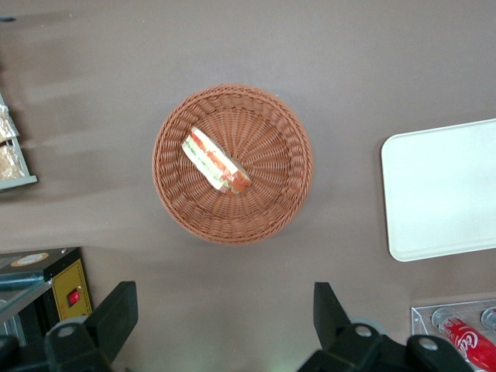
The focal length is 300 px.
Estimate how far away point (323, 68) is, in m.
0.569
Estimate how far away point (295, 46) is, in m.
0.562
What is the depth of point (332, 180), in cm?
60.7
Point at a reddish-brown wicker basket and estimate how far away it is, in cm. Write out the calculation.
Location: (252, 124)
Edges: (232, 84), (232, 244)
Size in pixels = 244 - 84 = 160 px
True size ≈ 29.2 cm
Depth = focal length * true size / size in pixels = 300 * 29.2 / 160 = 54.8 cm
